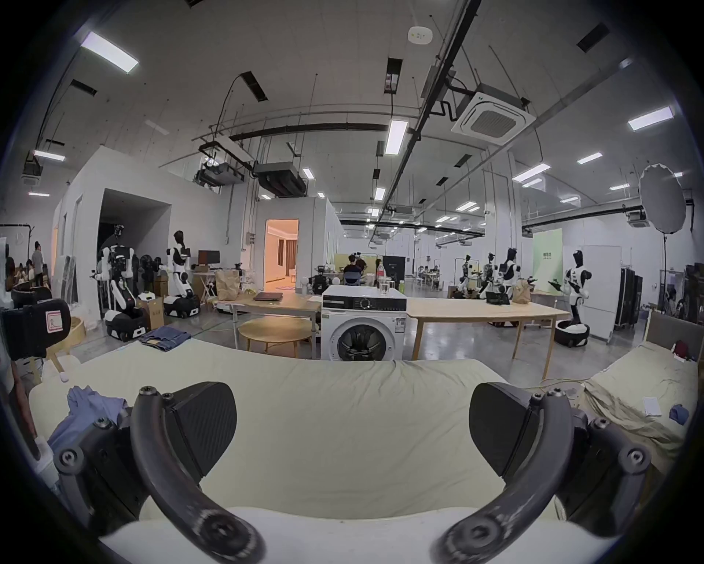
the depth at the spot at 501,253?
5155mm

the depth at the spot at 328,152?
6675mm

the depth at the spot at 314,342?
1740mm

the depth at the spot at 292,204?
6070mm

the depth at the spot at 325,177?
8417mm

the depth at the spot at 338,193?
8562mm

